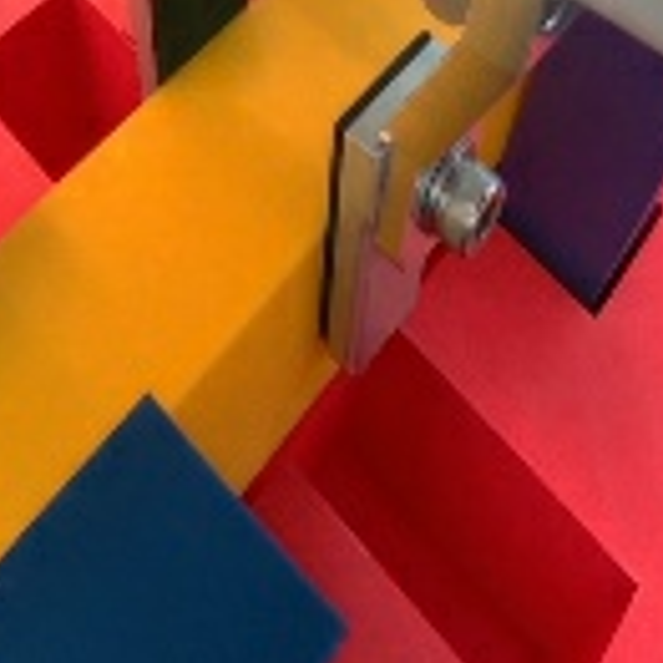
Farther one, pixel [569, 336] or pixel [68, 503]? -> pixel [569, 336]
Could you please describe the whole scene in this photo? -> This is a close-up of brightly coloured, flat-sided shapes, with a broad yellow-orange bar running diagonally across a red surface that has recessed areas. A shiny metal bracket with a bolt is pressed against the side of the bar. A dark blue piece sits at the lower left, and a dark purple piece is at the upper right.
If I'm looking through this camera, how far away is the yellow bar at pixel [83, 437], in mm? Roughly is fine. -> 100
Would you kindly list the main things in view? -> Yellow-orange bar, metal bracket, bolt, dark blue piece, dark purple piece, red recessed surface
